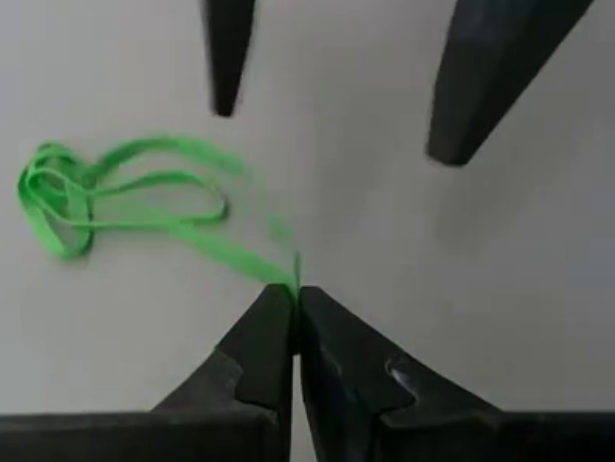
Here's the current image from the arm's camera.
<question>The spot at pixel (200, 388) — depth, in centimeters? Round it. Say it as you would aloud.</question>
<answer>six centimetres</answer>
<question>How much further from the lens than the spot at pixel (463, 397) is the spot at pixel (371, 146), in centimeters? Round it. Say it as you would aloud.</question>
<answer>thirteen centimetres</answer>
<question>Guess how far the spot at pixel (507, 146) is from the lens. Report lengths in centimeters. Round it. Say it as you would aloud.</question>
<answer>twenty centimetres</answer>
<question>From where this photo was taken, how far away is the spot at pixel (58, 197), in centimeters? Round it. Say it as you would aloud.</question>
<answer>eighteen centimetres</answer>
